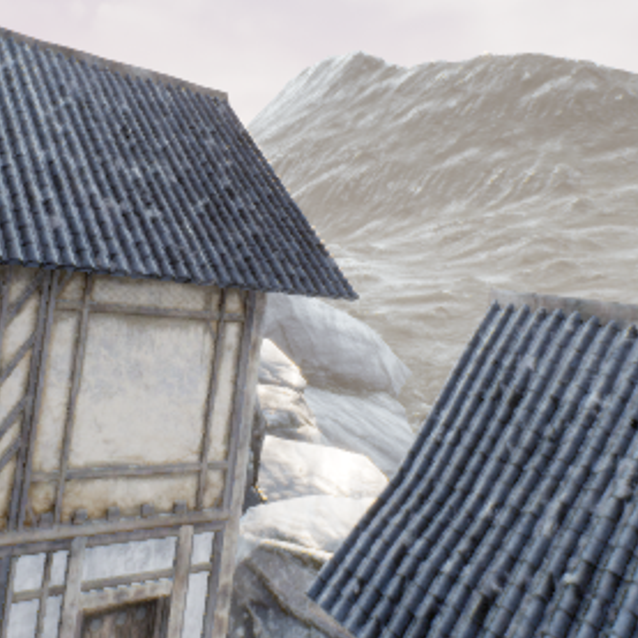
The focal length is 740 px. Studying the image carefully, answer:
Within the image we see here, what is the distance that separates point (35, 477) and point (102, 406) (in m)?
0.98

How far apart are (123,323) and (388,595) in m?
3.72

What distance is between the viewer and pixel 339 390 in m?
37.1

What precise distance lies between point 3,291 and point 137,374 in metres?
1.86

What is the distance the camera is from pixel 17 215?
6.92 meters

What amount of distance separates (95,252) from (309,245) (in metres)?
3.43

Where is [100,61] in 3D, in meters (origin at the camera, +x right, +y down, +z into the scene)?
(-3.28, -3.86, 10.28)

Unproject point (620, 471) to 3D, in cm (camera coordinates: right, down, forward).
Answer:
(242, 118, 679)

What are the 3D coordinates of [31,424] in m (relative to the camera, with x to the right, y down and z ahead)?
(-2.97, 1.07, 7.47)

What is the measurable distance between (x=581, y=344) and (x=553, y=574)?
2.35 metres

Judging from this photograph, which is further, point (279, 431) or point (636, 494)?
point (279, 431)

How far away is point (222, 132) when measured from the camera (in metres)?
10.9

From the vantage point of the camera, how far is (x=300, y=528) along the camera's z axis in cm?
1191

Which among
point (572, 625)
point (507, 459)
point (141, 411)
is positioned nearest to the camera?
point (572, 625)

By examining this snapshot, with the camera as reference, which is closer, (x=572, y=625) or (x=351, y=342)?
(x=572, y=625)

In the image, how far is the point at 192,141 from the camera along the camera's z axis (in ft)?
33.2

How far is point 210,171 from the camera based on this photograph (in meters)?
9.78

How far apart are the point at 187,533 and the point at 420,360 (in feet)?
122

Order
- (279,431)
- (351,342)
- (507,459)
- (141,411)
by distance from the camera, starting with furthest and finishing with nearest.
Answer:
(351,342) → (279,431) → (141,411) → (507,459)

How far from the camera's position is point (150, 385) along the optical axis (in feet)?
27.6

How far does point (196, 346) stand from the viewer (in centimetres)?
878

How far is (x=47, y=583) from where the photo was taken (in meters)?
7.84

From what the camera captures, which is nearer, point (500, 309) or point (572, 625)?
point (572, 625)
